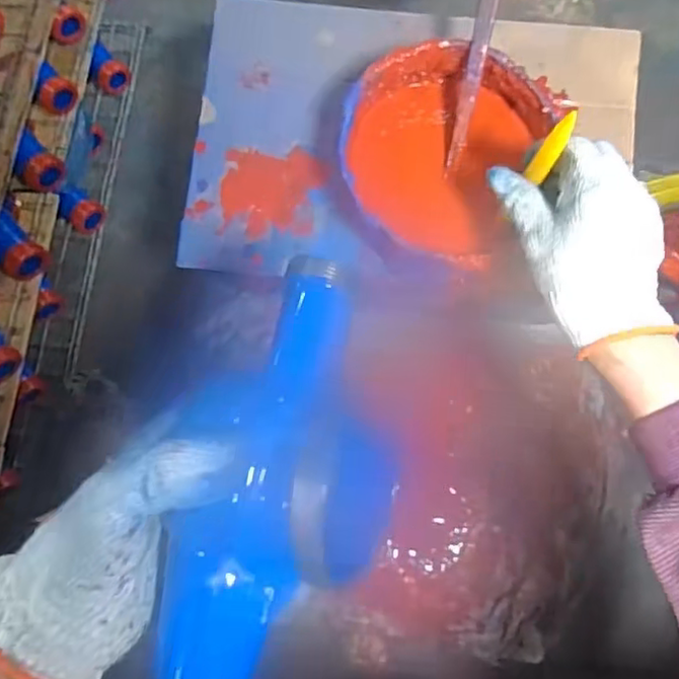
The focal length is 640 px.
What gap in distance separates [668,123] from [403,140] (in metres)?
0.502

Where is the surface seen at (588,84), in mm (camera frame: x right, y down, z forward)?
(218, -223, 523)

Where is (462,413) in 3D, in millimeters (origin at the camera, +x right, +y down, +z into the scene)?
(139, 81, 718)

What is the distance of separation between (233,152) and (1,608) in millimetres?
381

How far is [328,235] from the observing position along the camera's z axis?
554mm

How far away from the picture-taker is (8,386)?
69.9 cm

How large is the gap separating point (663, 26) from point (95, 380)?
873 millimetres

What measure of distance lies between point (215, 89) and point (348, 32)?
0.128 m

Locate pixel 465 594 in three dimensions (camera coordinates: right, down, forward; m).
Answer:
(0.135, 0.264, 0.692)

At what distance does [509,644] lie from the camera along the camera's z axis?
2.197ft

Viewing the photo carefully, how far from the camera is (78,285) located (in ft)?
2.679

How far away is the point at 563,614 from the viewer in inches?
26.05

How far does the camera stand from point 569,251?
35.5 centimetres

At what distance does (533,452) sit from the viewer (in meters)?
0.689

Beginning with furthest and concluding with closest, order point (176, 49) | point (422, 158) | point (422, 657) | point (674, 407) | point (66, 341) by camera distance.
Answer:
point (176, 49)
point (66, 341)
point (422, 657)
point (422, 158)
point (674, 407)

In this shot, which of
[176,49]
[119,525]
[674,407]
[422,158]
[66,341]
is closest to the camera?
[119,525]

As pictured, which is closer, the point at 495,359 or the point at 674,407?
the point at 674,407

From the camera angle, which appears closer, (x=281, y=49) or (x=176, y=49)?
(x=281, y=49)

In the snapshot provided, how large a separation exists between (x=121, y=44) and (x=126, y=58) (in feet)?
0.070

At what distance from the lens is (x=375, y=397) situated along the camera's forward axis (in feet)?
2.380

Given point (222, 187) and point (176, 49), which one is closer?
point (222, 187)

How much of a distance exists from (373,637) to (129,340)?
44.7cm

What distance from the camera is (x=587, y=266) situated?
35.6 centimetres
